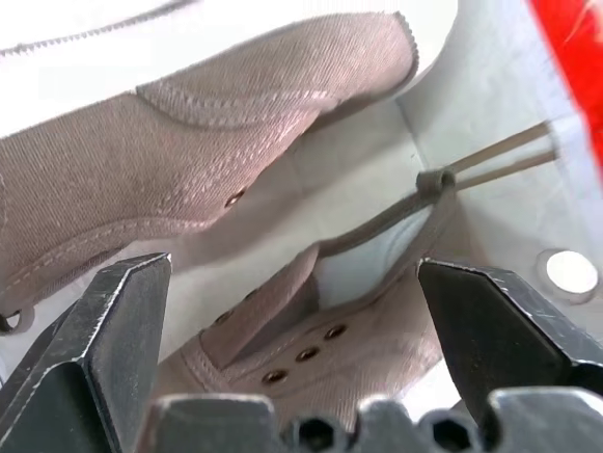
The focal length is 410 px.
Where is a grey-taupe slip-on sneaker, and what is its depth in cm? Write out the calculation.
Position in the image: (154, 161)
Opposite edges: (158, 81), (220, 216)
Apparent size = √((220 − 158)² + (216 − 81)²) = 149 px
True size ≈ 4.0 cm
Depth = focal length × true size / apparent size = 410 × 4.0 / 149 = 11.0 cm
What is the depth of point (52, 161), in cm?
10.1
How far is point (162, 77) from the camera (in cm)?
10.4
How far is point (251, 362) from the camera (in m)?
0.14
